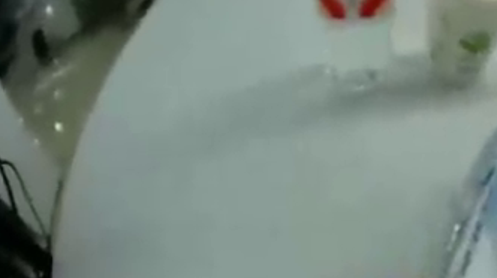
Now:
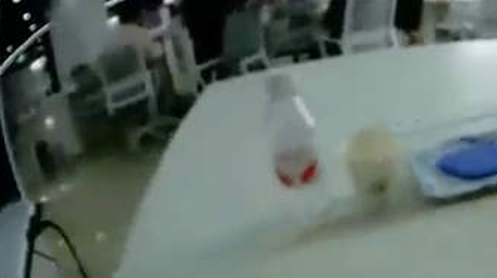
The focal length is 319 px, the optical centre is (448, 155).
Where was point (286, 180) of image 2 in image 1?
[336, 9]
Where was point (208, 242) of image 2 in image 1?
[193, 110]
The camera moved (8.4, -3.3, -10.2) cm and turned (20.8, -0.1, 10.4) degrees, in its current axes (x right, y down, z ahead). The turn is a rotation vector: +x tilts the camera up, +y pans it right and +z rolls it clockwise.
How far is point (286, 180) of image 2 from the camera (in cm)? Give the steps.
In image 1: (336, 9)
Lens distortion: too large to triangulate
Estimated depth: about 28.2 cm
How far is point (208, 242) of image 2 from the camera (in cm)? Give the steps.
In image 1: (193, 110)
Lens distortion: too large to triangulate
Estimated depth: about 28.3 cm
